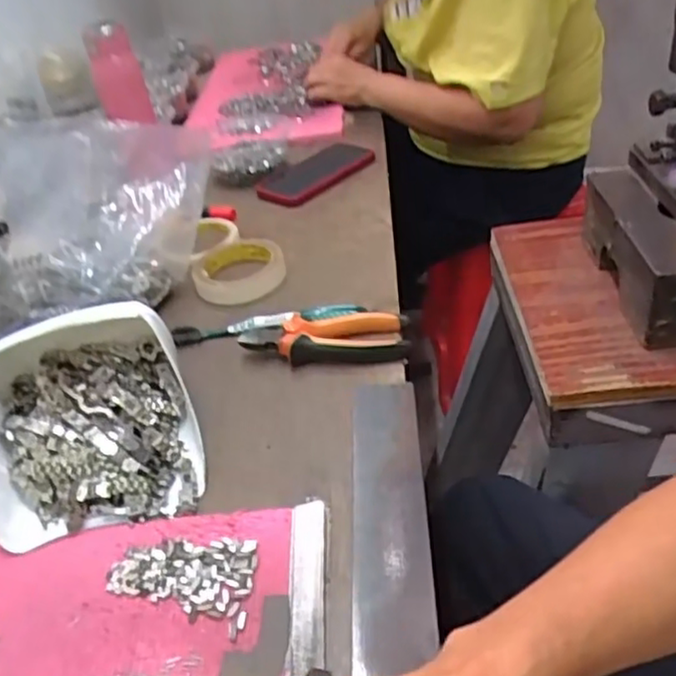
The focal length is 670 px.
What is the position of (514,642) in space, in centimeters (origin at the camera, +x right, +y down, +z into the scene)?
(8.0, 13.7, 30.2)

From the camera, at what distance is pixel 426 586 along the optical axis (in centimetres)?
40.7

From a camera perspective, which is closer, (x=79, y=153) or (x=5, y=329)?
(x=5, y=329)

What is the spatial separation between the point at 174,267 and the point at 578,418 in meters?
0.458

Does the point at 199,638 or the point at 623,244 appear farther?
the point at 623,244

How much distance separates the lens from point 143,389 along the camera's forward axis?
0.550m

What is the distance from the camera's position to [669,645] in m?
0.335

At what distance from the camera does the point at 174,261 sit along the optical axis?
0.765 metres

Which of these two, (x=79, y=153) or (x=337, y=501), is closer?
(x=337, y=501)

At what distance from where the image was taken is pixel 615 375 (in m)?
0.579

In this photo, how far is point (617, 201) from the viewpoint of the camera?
25.82 inches

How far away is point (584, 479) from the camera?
0.627 metres

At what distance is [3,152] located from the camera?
26.60 inches

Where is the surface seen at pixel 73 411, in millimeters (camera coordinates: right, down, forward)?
(-197, 55, 499)

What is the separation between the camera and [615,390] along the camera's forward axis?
0.572 metres

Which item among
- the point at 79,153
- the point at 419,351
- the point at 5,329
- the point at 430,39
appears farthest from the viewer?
the point at 419,351

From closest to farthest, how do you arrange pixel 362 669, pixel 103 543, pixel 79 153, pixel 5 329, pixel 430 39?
pixel 362 669 → pixel 103 543 → pixel 5 329 → pixel 79 153 → pixel 430 39

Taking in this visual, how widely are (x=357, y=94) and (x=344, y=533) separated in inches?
33.75

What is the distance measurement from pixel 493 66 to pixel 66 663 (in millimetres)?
1032

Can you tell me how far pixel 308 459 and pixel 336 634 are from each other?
14.1 cm

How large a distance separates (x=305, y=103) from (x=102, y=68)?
0.372m

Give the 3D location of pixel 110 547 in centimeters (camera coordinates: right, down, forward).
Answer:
(-15.3, 14.1, 45.2)

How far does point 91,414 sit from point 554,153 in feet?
3.156
